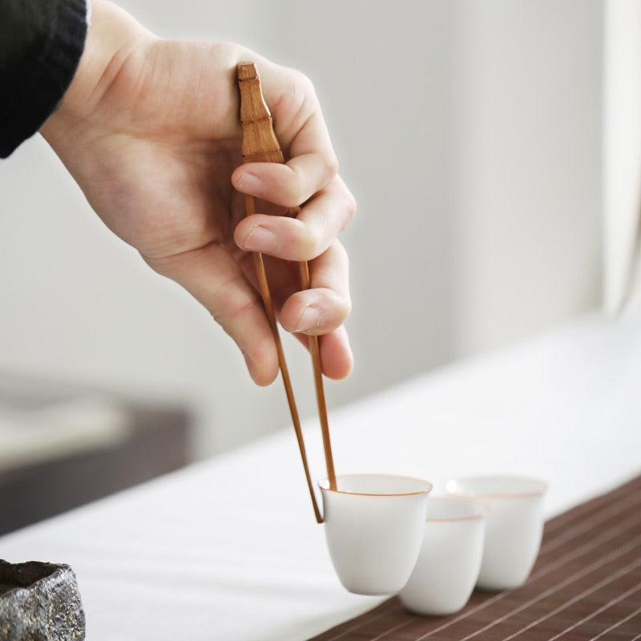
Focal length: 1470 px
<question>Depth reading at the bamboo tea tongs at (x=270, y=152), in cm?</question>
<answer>56.3 cm</answer>
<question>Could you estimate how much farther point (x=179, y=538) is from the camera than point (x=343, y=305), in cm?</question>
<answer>10.9 cm</answer>
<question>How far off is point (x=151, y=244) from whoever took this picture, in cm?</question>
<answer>61.0 cm</answer>
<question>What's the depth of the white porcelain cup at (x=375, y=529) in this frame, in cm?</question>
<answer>54.1 cm</answer>
